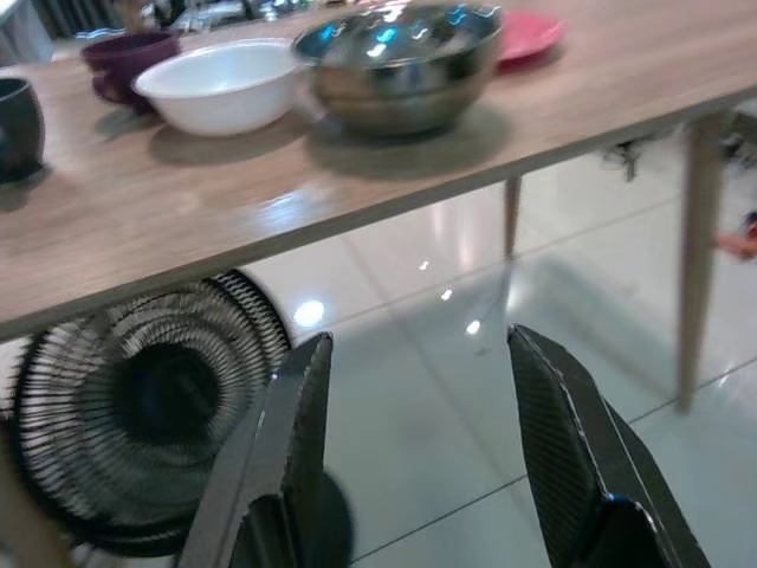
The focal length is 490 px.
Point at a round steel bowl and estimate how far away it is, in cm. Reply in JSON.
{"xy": [400, 64], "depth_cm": 33.8}
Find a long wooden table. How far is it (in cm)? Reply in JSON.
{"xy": [179, 200], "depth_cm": 35.4}
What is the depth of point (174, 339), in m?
0.516
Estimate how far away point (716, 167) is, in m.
0.634
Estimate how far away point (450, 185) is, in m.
0.336
